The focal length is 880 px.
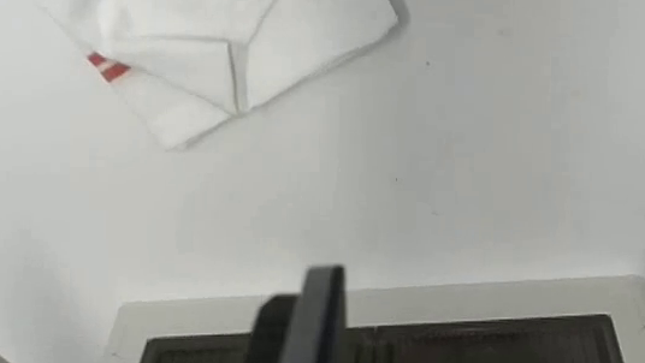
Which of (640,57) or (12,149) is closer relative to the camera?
(640,57)

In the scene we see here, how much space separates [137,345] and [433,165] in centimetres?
31.0

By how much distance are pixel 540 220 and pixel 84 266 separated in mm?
423

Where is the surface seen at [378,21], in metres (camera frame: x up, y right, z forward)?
(0.122, 0.044, 0.674)

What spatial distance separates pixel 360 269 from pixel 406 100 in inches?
7.14

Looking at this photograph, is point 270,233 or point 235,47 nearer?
point 235,47

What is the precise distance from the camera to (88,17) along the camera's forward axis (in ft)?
2.286

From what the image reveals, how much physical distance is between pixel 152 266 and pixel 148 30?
0.794 ft

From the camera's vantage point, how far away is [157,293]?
33.75 inches

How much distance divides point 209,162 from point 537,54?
290 mm

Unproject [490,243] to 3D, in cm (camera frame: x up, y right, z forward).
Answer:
(-5.6, 15.1, 77.8)

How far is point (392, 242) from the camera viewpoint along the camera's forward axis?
31.16 inches

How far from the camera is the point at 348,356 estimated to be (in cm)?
73.8

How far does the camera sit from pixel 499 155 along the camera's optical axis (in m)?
0.728

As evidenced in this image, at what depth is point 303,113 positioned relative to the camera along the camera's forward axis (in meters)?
0.731

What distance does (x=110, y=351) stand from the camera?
80.6cm

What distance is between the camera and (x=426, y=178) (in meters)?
0.749

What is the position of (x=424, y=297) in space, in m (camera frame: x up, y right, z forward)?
(-0.105, 0.092, 0.786)

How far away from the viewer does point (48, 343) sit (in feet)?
2.990

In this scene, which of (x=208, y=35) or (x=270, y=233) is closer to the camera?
(x=208, y=35)

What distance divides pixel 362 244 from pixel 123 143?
0.223 m
